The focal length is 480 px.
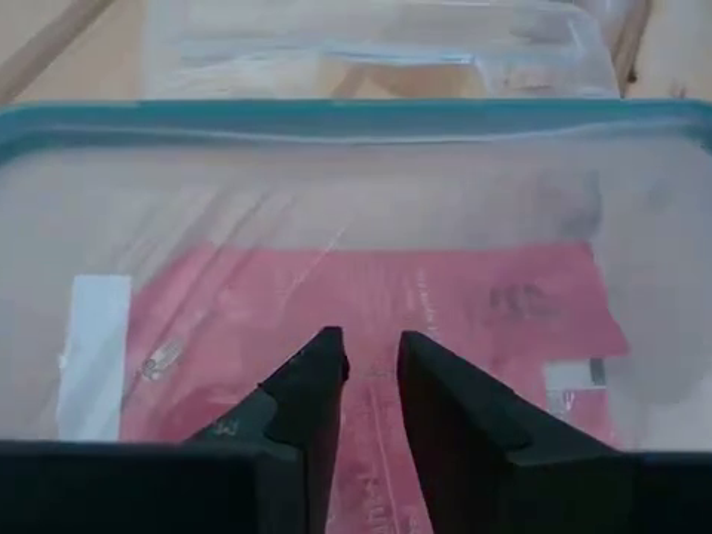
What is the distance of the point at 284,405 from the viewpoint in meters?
0.07

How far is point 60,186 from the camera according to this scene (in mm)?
154

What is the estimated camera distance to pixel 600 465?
0.04 meters

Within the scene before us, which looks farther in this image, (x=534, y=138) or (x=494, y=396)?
(x=534, y=138)

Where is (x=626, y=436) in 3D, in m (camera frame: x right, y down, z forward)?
(0.084, 0.053, 0.154)

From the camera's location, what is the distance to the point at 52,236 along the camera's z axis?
14.9 cm

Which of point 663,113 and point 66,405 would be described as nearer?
point 66,405

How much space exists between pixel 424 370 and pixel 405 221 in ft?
0.30

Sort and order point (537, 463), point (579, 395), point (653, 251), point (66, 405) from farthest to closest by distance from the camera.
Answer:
point (653, 251) > point (579, 395) > point (66, 405) > point (537, 463)

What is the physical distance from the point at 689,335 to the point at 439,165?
0.345 ft

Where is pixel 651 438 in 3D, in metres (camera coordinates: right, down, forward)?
(0.093, 0.054, 0.155)

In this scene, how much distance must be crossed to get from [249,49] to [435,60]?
7.3cm

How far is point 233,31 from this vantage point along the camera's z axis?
181mm

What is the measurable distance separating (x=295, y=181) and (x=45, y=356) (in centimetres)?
9.6

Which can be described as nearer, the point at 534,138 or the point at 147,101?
the point at 147,101

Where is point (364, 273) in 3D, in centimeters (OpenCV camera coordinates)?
(0.2, 0.2, 16.0)

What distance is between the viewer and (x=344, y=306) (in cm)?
15.5

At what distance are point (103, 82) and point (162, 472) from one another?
0.17 meters

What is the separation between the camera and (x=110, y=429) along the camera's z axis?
0.435ft

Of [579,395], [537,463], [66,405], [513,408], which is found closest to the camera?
[537,463]

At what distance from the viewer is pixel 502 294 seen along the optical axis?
0.17 metres

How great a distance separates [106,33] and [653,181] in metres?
0.21

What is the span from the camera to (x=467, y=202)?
17.6cm
